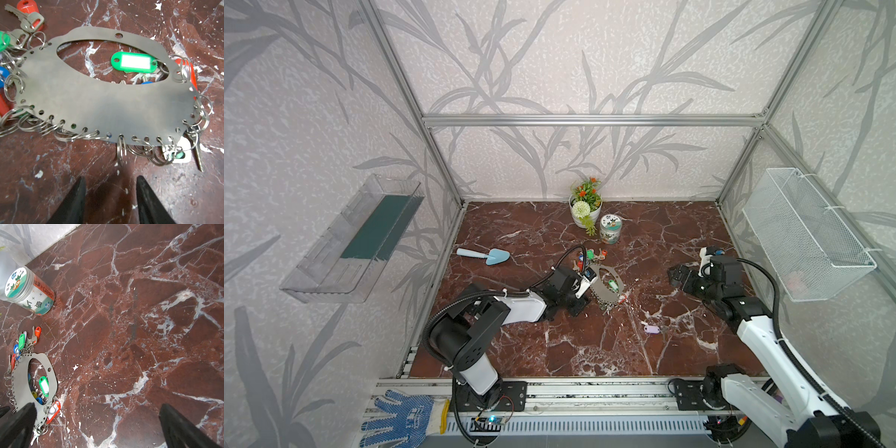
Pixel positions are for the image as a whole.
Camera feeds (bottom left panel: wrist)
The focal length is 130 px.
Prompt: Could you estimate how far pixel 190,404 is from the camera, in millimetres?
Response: 191

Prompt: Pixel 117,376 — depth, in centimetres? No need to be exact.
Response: 23

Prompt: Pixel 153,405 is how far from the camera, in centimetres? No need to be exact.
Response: 20

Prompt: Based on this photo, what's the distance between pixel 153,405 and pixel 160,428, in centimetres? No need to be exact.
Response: 3

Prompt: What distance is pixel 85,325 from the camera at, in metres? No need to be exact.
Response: 0.28

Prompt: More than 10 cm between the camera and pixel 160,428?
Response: yes

